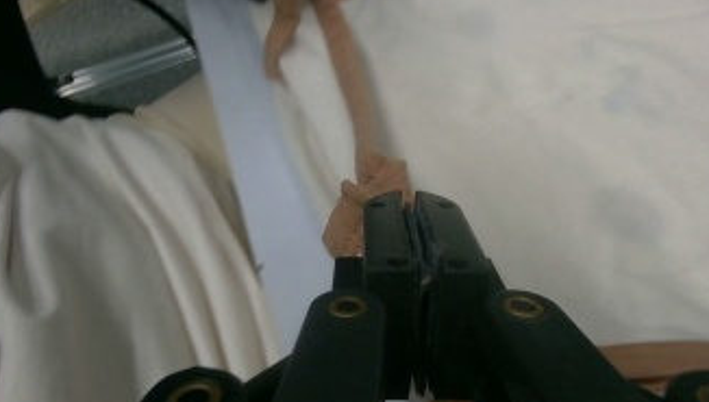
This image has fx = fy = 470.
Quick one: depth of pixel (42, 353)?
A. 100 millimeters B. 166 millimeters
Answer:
B.
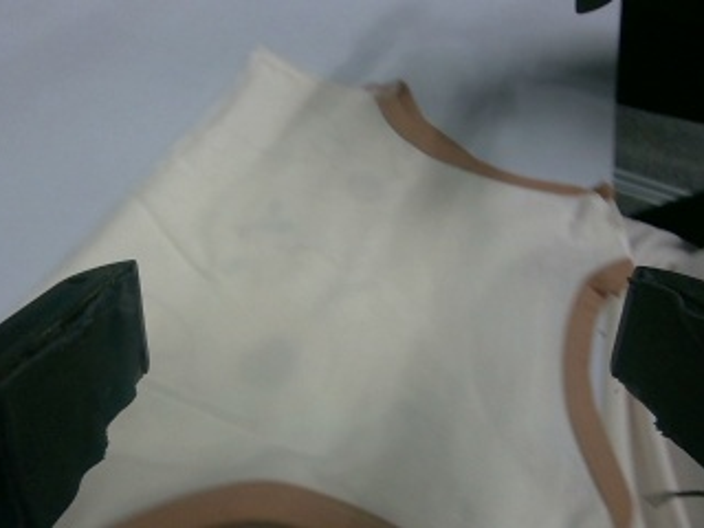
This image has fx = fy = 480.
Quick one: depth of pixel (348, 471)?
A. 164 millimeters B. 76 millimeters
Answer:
A.
